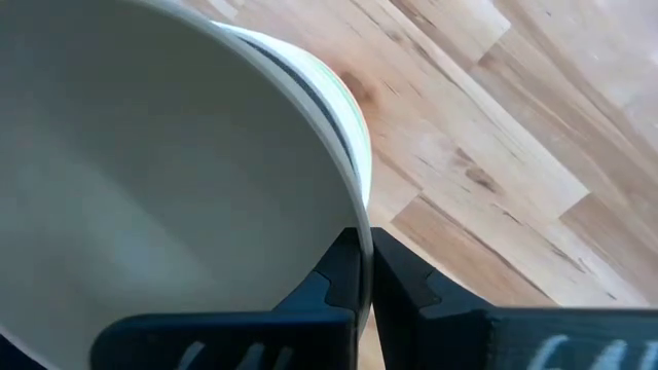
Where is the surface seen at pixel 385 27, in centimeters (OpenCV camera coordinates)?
(3.8, -12.0, 25.2)

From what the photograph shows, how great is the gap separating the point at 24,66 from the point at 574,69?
31.7cm

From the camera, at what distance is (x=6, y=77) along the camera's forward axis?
0.113m

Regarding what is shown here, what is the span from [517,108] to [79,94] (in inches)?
10.84

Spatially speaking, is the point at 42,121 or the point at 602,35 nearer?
the point at 42,121

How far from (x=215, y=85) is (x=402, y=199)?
0.699 feet

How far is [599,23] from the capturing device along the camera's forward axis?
0.235 m

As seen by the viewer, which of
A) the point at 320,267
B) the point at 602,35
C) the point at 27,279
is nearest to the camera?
the point at 320,267

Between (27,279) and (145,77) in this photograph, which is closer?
(145,77)

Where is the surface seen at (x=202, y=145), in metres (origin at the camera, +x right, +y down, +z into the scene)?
(-0.051, -0.015, 0.128)

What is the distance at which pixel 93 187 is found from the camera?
0.457 ft

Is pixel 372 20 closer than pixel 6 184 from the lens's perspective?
No

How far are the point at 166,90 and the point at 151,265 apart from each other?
77 mm

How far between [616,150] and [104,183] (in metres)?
0.342

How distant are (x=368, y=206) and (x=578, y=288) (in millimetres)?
206

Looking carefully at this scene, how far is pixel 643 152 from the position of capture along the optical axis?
26.0cm

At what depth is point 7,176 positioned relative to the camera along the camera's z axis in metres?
0.129

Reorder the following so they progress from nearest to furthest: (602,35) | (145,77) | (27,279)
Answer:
(145,77) < (27,279) < (602,35)

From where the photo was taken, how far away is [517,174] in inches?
10.87

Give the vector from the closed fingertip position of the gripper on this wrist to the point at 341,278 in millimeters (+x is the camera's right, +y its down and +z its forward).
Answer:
(-9, 2, -37)

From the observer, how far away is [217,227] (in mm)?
139

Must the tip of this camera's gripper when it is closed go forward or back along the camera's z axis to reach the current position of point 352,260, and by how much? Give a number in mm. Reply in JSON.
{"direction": "back", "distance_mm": 28}

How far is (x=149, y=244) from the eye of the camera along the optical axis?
0.477 ft

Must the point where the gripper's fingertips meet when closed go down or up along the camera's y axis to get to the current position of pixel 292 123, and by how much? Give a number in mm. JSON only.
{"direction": "up", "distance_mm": 39}

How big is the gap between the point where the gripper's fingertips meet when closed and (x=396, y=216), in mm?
197

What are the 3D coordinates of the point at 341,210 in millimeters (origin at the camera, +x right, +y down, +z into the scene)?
(2, 8, 113)

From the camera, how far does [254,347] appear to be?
37 mm
